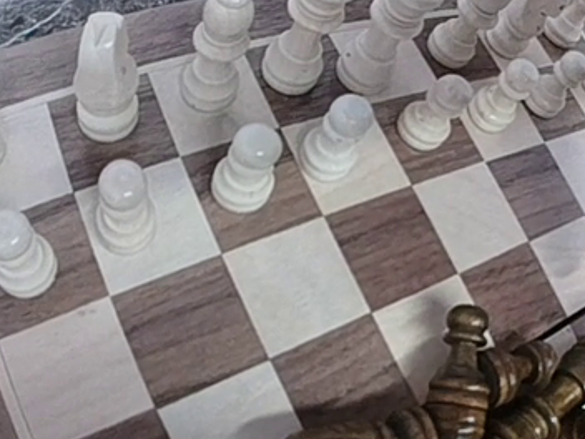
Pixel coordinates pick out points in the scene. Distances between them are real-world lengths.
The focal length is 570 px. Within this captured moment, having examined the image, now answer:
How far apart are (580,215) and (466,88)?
69 millimetres

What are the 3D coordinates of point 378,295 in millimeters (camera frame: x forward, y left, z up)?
(152, -23, -20)

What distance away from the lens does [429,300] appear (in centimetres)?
15.5

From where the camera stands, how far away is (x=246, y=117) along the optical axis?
0.164 m

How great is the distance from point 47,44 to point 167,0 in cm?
6.2

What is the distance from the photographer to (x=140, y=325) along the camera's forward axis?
0.134 metres

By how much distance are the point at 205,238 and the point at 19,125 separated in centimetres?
6.3

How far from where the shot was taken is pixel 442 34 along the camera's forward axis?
186 millimetres

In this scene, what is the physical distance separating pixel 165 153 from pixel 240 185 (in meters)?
0.026

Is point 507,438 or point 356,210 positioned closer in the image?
point 507,438

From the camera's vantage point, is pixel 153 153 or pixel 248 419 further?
pixel 153 153

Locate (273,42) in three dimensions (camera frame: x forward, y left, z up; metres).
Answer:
(0.164, 0.006, 0.052)

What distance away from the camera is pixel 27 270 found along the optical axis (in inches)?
4.80

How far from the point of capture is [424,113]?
165 millimetres

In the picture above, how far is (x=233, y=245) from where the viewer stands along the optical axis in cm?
14.8

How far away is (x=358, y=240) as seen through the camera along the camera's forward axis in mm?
157

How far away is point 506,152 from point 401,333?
77 millimetres

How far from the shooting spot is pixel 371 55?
166mm

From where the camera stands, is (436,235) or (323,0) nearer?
(323,0)

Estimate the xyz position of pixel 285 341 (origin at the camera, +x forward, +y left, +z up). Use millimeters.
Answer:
(141, 2, -31)
